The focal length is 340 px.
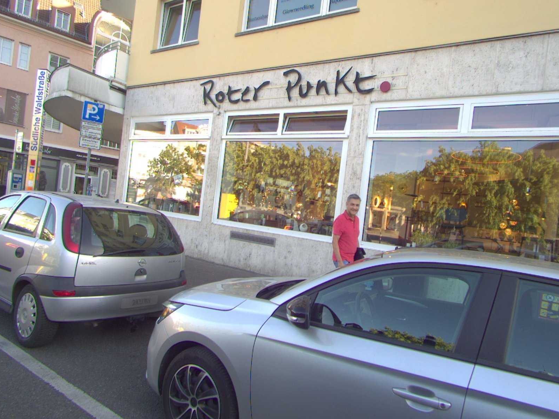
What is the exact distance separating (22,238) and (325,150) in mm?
10458

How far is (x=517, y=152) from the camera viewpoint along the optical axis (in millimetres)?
6029

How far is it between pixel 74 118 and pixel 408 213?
1172 centimetres

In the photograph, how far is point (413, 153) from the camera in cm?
1112

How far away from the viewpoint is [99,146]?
7.80 m

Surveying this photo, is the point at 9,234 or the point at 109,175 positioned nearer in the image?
the point at 9,234

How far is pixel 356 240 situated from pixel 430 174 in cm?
1121

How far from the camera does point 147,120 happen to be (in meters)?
9.92

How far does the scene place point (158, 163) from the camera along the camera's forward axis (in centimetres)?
1124

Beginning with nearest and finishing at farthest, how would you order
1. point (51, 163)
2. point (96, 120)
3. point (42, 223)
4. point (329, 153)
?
point (42, 223)
point (96, 120)
point (329, 153)
point (51, 163)

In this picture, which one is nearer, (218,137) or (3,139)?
(218,137)

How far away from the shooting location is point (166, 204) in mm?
11584

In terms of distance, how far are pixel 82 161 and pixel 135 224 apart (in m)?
25.0

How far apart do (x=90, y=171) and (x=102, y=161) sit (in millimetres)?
1901

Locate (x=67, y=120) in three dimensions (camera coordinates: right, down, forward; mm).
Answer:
(-7517, -3050, 12695)

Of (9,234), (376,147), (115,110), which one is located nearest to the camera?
(9,234)

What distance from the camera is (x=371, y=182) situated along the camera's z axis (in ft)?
21.8

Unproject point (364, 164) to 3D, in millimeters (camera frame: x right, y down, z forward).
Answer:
(1580, -802, 6354)

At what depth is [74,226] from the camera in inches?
135

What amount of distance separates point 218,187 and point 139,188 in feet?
10.9

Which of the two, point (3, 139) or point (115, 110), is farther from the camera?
point (3, 139)

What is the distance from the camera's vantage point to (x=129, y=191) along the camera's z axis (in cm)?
1035

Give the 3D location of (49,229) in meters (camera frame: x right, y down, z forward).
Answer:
(-2.26, 0.20, 3.49)
